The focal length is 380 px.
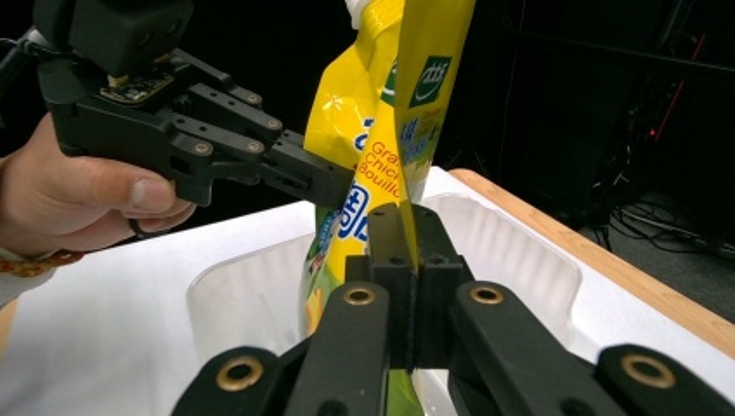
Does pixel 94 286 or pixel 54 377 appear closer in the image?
pixel 54 377

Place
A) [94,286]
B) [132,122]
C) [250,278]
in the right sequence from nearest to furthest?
[132,122]
[250,278]
[94,286]

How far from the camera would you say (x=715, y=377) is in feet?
0.95

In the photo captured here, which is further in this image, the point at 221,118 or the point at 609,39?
the point at 609,39

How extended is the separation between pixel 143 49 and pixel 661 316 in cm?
43.2

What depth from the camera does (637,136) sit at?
1.53 m

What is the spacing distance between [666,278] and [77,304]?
65.34 inches

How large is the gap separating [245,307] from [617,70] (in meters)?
1.42

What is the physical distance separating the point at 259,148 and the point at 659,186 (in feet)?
6.82

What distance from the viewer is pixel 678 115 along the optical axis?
5.126 feet

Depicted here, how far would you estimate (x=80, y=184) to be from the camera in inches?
6.36

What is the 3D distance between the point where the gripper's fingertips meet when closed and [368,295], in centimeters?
4.6

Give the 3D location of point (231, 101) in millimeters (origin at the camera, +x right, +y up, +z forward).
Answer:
(-67, 53, 187)

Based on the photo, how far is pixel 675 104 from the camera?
1552mm

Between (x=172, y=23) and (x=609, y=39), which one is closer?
(x=172, y=23)

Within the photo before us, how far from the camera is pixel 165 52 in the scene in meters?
0.18

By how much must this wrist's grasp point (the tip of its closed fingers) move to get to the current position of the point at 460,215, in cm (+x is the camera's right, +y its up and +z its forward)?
(7.4, -0.1, 22.2)

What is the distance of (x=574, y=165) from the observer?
1414mm

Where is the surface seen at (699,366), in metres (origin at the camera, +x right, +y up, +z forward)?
(0.262, -0.125, 0.295)

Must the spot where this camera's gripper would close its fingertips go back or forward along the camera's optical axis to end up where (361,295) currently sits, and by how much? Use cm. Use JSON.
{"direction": "back", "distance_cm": 4.3}

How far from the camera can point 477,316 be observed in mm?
63

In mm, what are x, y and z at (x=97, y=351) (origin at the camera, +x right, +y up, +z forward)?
(-213, -114, 296)

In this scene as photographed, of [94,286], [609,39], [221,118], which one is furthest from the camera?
[609,39]

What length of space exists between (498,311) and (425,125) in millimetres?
57

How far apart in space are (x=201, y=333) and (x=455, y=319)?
19.3 cm

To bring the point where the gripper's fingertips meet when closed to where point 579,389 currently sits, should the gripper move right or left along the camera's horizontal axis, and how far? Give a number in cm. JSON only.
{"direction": "right", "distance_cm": 1.8}

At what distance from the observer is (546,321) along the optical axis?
0.919ft
